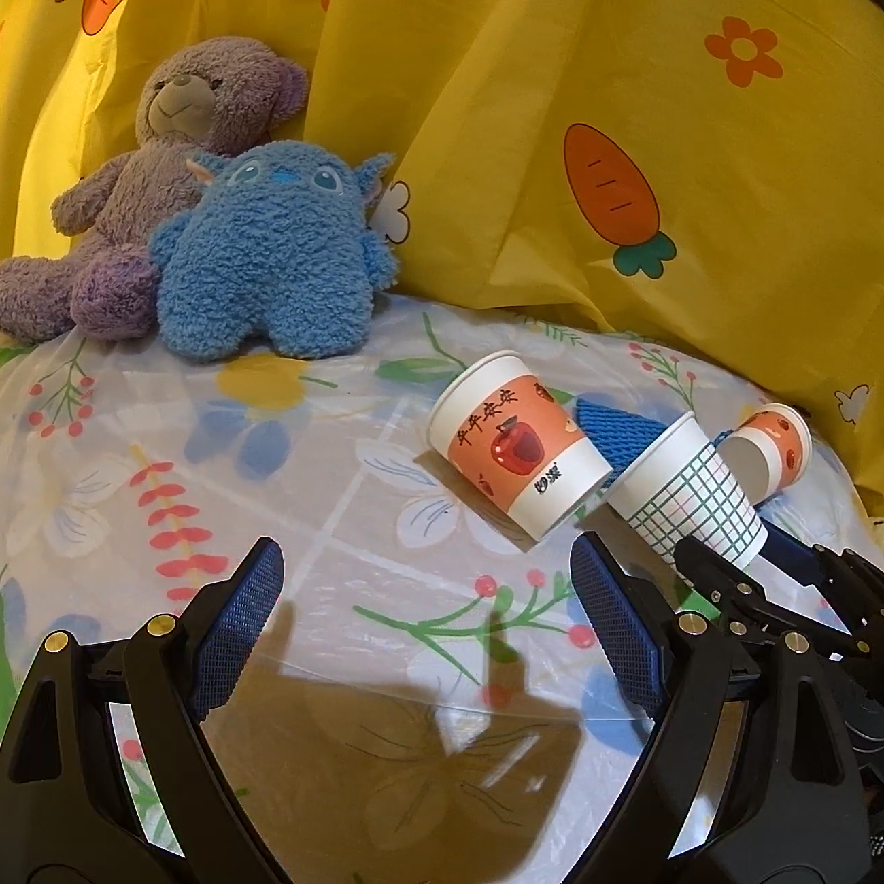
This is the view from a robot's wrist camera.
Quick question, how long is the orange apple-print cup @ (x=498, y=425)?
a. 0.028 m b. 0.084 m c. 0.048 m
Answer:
b
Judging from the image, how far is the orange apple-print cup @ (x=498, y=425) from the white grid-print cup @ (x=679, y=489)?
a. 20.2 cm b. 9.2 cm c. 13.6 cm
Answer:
b
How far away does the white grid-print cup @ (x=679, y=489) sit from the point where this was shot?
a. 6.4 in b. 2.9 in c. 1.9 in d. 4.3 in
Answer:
a
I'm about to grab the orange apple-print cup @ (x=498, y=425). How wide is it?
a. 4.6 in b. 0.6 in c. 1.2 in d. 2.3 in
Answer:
d
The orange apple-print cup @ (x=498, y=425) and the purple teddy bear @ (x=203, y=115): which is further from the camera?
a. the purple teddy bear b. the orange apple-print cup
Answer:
a
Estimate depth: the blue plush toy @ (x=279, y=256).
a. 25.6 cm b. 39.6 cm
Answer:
a
